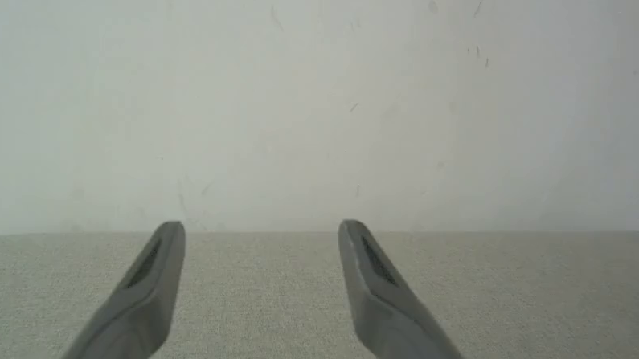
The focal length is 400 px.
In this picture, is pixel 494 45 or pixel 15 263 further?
pixel 494 45

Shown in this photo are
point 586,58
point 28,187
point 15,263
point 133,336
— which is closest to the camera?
point 133,336

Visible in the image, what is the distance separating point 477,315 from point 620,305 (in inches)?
5.89

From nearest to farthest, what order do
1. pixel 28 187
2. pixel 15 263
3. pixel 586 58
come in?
pixel 15 263 → pixel 28 187 → pixel 586 58

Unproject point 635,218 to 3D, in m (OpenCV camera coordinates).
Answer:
(0.580, 0.073, 0.775)

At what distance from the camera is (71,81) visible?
1.526 feet

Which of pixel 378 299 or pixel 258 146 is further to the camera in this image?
pixel 258 146

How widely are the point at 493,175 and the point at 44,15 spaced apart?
2.203 feet

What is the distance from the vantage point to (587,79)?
62.6 cm

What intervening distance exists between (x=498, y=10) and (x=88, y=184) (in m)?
0.611

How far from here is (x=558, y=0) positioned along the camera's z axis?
0.561 meters

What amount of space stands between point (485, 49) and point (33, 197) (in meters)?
0.666

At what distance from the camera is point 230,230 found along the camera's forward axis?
0.604 meters

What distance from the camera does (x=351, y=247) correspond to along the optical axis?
0.306 feet

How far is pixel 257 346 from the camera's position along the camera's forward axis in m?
0.282

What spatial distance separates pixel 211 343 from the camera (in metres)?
0.280

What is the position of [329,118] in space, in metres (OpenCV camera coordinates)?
(0.013, -0.086, 0.562)

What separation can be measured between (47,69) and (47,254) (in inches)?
9.28

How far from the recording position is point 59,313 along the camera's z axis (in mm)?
292

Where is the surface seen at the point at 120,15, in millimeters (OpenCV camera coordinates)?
(-238, -197, 447)

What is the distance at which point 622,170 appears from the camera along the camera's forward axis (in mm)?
719

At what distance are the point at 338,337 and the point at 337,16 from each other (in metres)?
0.385

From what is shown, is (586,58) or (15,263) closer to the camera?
(15,263)
